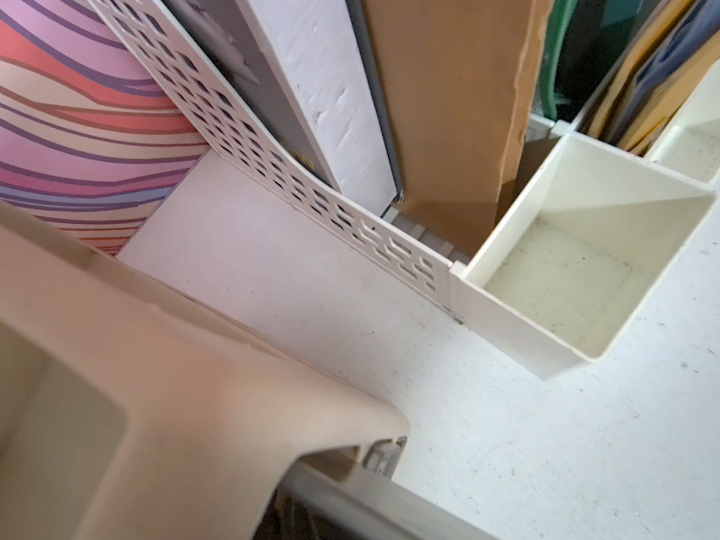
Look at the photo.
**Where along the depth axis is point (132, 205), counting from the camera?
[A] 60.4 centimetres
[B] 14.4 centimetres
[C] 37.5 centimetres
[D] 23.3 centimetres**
C

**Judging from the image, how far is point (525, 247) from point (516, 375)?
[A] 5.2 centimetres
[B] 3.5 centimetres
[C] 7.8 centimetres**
C

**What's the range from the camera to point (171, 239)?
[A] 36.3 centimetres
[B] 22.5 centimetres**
A

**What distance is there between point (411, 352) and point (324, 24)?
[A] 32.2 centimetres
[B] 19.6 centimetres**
B

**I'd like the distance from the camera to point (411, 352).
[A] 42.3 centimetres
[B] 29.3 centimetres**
B

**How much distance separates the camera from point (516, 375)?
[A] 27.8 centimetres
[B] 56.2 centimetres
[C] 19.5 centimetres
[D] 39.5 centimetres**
A

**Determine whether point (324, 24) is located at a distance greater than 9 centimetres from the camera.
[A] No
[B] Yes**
B

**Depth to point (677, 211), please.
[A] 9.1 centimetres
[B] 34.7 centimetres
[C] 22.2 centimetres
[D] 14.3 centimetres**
C

